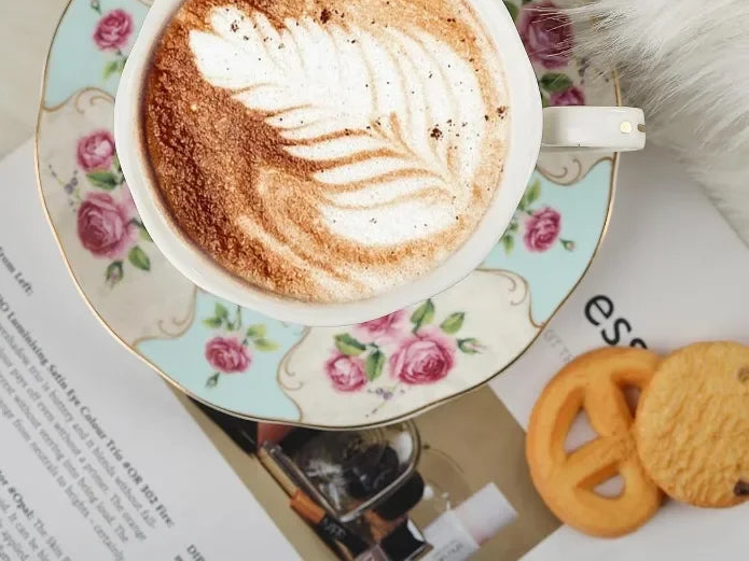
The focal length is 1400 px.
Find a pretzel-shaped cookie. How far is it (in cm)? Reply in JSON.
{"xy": [599, 453], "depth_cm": 35.7}
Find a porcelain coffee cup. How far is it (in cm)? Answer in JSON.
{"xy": [519, 131], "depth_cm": 31.8}
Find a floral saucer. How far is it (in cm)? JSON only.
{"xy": [248, 337], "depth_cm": 35.0}
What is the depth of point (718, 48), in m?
0.338
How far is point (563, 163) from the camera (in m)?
0.350
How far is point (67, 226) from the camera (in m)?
0.348
